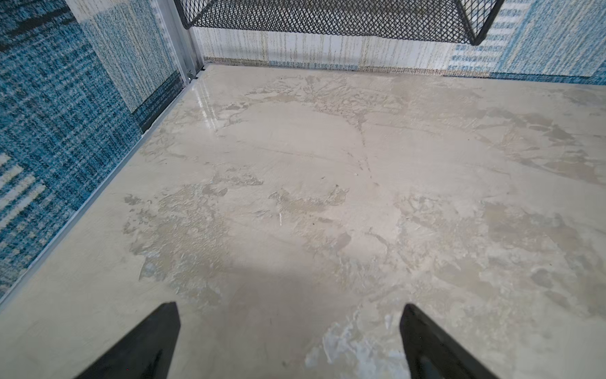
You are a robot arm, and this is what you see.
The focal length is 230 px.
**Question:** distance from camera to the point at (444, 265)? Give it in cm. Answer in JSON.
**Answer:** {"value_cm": 18.3}

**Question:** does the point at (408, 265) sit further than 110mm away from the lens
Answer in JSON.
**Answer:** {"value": true}

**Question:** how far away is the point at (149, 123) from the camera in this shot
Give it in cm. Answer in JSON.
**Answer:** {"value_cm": 36.1}

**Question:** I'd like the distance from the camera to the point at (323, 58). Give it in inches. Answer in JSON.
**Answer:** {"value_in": 15.2}

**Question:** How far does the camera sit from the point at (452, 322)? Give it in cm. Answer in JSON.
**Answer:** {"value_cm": 16.0}

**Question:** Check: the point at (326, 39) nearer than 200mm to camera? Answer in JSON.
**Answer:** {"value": false}

